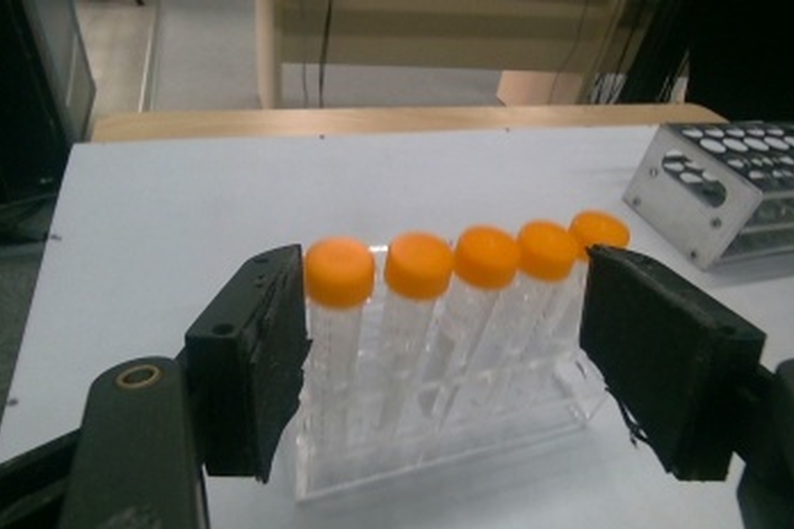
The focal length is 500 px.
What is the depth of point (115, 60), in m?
2.168
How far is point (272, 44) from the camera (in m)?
1.484
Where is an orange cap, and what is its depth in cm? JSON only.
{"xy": [338, 261], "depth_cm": 14.5}
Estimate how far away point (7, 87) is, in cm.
113.9
